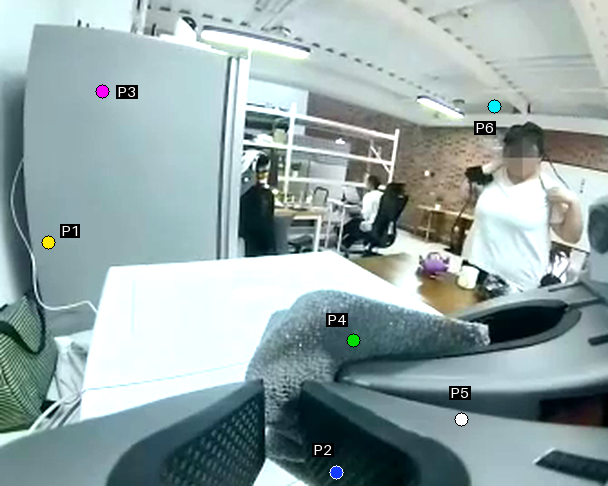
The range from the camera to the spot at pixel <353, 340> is 0.090 m.
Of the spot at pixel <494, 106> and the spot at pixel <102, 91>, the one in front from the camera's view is the spot at pixel <102, 91>.
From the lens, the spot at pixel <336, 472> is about 0.064 m away.
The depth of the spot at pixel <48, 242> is 0.511 m.
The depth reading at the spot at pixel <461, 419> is 0.052 m.
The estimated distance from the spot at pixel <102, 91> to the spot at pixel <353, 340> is 0.751 m.
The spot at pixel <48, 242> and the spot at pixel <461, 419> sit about 0.797 m from each other.
